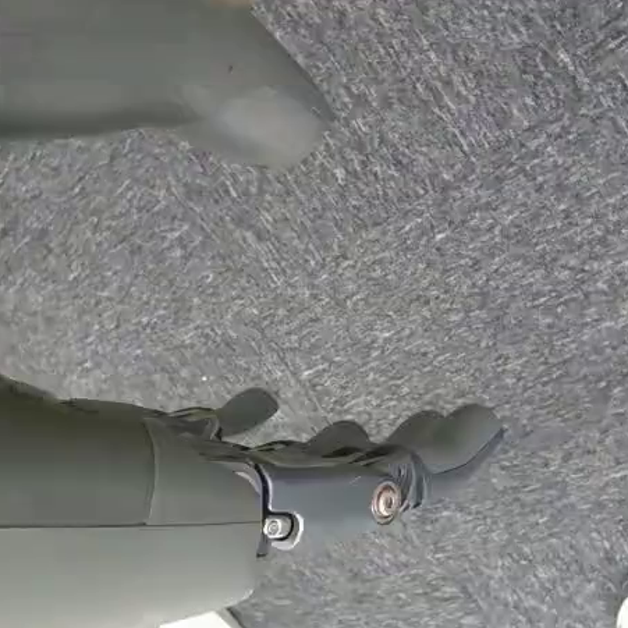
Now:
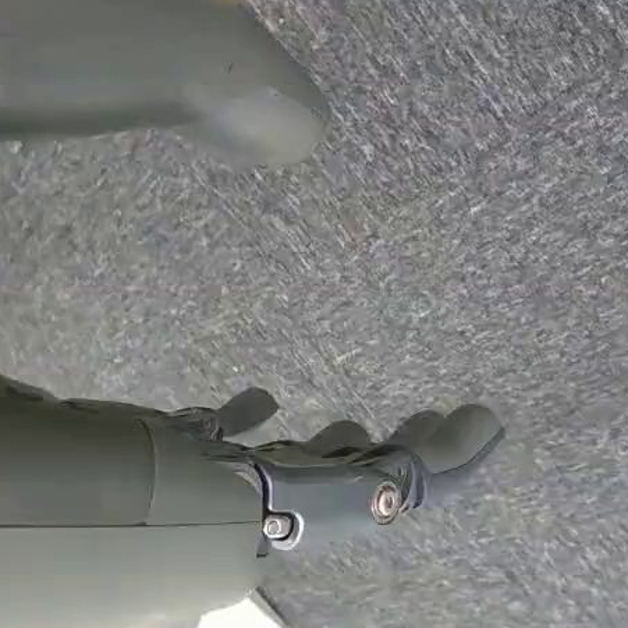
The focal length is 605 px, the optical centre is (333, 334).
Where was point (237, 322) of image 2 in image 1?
[207, 332]
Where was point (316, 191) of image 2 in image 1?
[289, 210]
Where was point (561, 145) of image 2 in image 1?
[523, 180]
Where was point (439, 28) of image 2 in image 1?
[411, 63]
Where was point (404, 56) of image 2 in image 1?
[377, 87]
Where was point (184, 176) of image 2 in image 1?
[161, 188]
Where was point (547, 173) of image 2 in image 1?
[509, 206]
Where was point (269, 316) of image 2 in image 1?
[239, 329]
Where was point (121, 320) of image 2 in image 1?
[93, 326]
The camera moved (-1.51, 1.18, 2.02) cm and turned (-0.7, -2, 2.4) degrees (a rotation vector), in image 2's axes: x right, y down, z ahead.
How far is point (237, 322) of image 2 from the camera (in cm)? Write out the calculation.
In image 1: (207, 332)
Lens distortion: small
Without the rotation = (207, 332) rotated by (0.7, 2, -2.4) degrees = (229, 329)
Disparity in x = 229 − 237 = -8 px, too small to triangulate
Estimated depth ≈ 89.2 cm
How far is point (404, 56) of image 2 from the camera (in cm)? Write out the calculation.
In image 1: (377, 87)
Lens distortion: small
Without the rotation = (377, 87) rotated by (0.7, 2, -2.4) degrees = (388, 76)
Disparity in y = 76 − 56 = 20 px
Pixels from centre = 76 − 334 = -258 px
Depth = (focal length × move down − pixels from centre × move ahead) / disparity = (605 × 1.18 − (-258) × 2.02) / 20 = (713.9 − (-521.16)) / 20 = 1235.06 / 20 = 61.8 cm
